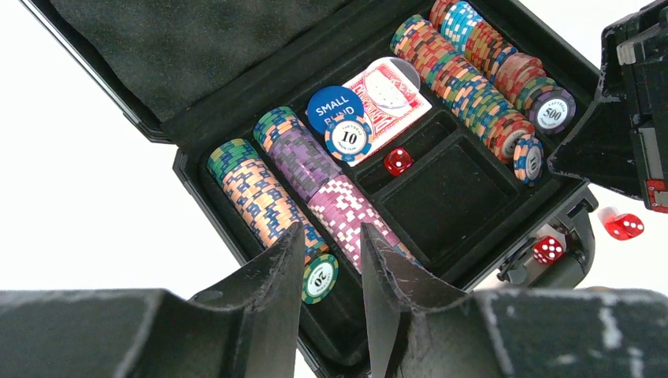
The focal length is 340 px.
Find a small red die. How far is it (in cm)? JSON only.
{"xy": [548, 248], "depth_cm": 27.0}
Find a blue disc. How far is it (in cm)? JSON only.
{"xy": [335, 101], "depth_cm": 29.0}
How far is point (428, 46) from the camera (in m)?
0.290
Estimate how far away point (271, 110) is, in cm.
27.1
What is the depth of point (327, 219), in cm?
25.4
